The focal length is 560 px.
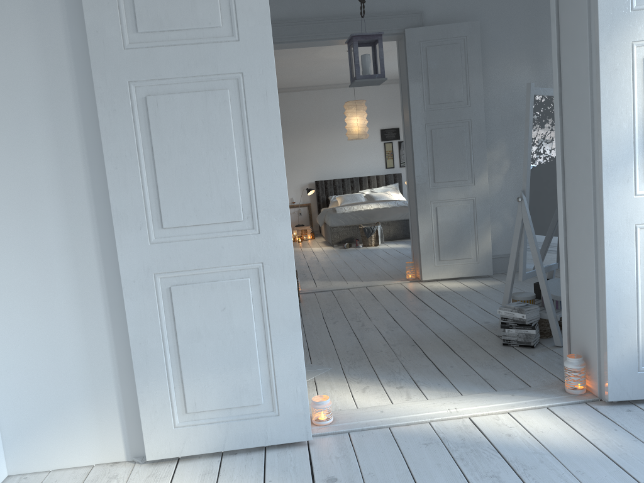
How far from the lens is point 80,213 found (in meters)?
2.16

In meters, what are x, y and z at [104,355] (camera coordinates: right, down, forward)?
(-0.87, 0.42, 2.23)

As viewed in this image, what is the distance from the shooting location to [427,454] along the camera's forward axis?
2.12m

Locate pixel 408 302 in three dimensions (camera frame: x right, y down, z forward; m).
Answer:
(0.72, 0.42, 4.62)

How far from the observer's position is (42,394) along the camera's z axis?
2.23 meters

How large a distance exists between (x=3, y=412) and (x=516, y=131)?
4760 millimetres

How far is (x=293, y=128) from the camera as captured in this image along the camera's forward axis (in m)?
10.6

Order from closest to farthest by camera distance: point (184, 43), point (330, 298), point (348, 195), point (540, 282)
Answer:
point (184, 43)
point (540, 282)
point (330, 298)
point (348, 195)

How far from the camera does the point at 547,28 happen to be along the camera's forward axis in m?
5.24

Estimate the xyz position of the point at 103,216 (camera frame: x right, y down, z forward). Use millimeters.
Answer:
(-849, -136, 2166)

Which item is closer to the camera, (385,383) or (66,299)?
(66,299)

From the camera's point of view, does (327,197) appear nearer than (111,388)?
No

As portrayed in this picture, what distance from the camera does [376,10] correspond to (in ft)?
16.7

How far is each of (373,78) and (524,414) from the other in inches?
96.1

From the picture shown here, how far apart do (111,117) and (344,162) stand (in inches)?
351

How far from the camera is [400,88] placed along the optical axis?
17.9 feet

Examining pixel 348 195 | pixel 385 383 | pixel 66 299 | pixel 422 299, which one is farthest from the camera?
pixel 348 195

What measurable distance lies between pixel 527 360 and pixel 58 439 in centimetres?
231

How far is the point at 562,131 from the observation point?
8.40 ft

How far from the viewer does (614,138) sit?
223 cm

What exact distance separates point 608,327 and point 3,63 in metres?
2.60

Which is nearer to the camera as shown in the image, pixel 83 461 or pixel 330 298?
pixel 83 461

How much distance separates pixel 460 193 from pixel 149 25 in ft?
12.3
